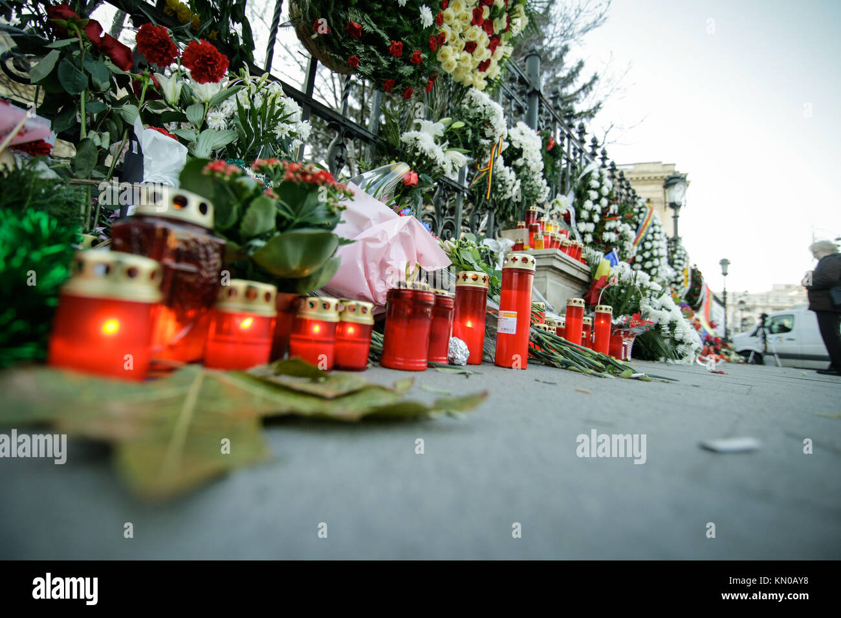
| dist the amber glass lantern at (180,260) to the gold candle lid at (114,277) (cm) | 7.0 |
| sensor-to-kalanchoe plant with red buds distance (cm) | 48.0 |
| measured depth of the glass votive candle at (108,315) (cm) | 32.6 |
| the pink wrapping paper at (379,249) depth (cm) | 70.5 |
